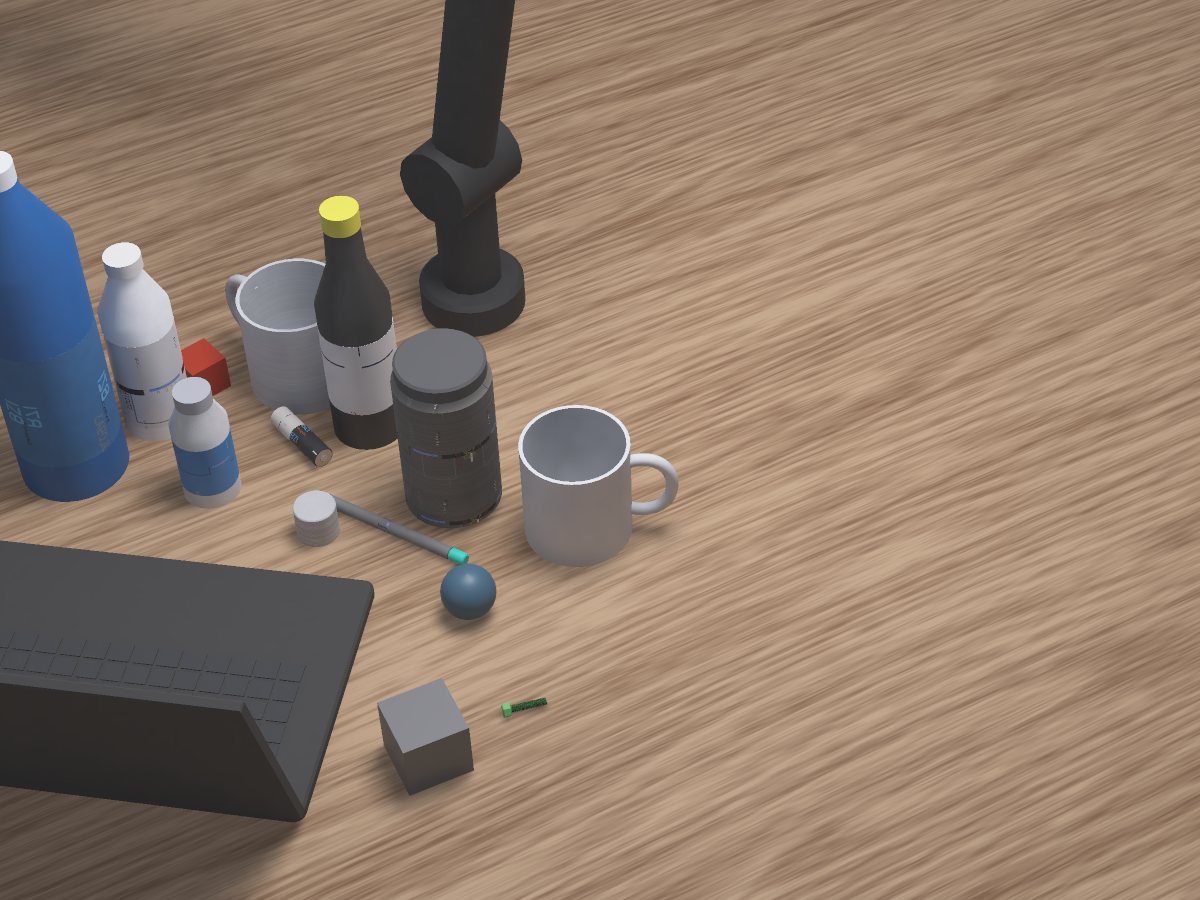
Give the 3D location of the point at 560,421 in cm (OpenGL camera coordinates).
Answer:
(-3.1, 2.2, -174.5)

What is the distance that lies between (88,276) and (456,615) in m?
0.547

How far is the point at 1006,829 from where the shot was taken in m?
1.562

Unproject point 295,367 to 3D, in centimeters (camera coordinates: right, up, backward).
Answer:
(-25.0, 6.8, -183.5)

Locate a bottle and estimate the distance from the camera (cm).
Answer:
(140,343), 177.9 cm

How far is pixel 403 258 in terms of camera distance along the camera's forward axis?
2011mm

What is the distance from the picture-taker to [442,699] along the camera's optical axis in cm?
159.4

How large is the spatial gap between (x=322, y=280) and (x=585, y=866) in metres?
0.506

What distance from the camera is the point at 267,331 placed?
1.810 metres

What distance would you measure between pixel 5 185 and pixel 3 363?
0.508 feet

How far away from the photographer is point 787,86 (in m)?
2.175

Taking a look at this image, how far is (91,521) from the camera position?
5.887 feet

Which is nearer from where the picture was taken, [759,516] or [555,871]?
[555,871]

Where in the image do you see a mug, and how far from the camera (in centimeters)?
(588, 506), 169.8 centimeters

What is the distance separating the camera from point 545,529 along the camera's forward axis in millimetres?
1725

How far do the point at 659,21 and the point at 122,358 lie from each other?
73.6cm

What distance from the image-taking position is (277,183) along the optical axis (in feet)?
6.862

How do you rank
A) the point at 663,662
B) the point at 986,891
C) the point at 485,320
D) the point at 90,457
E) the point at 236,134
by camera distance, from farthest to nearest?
1. the point at 236,134
2. the point at 485,320
3. the point at 90,457
4. the point at 663,662
5. the point at 986,891

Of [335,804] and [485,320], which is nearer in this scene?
[335,804]
